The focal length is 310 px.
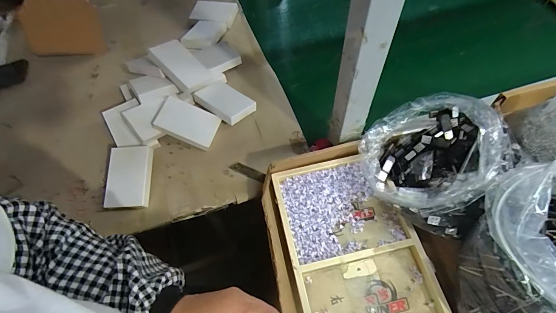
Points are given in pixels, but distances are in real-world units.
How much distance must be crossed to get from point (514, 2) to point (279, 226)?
2.619ft

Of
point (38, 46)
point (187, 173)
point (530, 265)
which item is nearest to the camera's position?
point (530, 265)

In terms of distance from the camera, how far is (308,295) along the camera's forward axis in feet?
1.49

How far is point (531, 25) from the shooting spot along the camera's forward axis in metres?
0.71

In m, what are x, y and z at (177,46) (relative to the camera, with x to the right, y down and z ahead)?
(-0.210, -0.230, 0.638)

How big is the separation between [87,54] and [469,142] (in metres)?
0.88

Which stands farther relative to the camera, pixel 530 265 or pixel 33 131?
pixel 33 131

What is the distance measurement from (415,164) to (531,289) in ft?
0.78

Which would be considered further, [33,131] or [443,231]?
[33,131]

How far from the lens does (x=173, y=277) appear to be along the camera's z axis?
0.32 meters

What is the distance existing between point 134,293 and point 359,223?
0.34 metres

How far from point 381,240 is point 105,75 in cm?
70.9

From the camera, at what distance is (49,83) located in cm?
73.5

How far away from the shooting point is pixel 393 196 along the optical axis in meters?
0.47

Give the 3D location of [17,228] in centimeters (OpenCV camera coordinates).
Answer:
(-23.5, 6.5, 27.6)

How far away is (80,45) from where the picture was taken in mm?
767

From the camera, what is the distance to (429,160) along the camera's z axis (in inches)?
19.93

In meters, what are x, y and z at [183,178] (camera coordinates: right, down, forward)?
(-0.179, 0.042, 0.583)

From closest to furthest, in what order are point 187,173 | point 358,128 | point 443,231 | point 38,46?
1. point 443,231
2. point 358,128
3. point 187,173
4. point 38,46

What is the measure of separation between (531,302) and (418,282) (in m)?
0.15

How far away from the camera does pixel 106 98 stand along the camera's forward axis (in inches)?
26.62

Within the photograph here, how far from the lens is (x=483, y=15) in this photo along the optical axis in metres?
0.74

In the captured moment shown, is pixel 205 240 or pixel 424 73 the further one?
pixel 205 240
